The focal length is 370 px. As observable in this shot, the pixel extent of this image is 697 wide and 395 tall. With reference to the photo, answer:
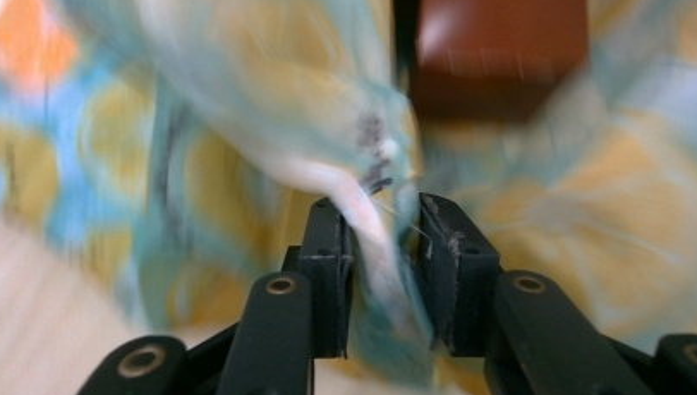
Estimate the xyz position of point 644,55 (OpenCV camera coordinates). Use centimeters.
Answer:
(13.1, -6.3, 16.3)

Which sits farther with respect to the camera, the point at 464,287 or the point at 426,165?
the point at 426,165

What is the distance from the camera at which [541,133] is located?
158mm

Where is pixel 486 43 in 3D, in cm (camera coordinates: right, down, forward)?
(4.6, -5.1, 12.3)

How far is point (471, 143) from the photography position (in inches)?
6.30

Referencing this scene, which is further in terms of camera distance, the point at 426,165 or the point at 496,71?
the point at 426,165

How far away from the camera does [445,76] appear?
12.8 cm

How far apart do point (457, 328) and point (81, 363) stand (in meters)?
0.156

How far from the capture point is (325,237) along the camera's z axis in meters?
0.083

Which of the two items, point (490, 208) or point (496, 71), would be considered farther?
point (490, 208)

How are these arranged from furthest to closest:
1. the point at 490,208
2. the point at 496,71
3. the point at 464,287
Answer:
the point at 490,208 > the point at 496,71 > the point at 464,287

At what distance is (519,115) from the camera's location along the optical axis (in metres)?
0.149

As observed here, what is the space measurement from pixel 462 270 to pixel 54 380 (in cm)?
17.1

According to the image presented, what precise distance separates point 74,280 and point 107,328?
27 millimetres

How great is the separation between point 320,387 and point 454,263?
0.091 metres

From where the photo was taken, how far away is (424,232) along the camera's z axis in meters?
0.093

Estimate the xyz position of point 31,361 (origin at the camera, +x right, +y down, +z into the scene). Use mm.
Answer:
(-130, 67, 153)

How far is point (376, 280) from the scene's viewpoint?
0.090 meters

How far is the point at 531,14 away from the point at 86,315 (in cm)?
20.7

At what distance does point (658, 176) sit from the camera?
14.0 centimetres

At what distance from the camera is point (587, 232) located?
0.138 meters

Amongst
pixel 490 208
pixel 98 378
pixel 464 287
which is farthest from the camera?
pixel 490 208

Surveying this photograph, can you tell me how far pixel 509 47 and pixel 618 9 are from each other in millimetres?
93
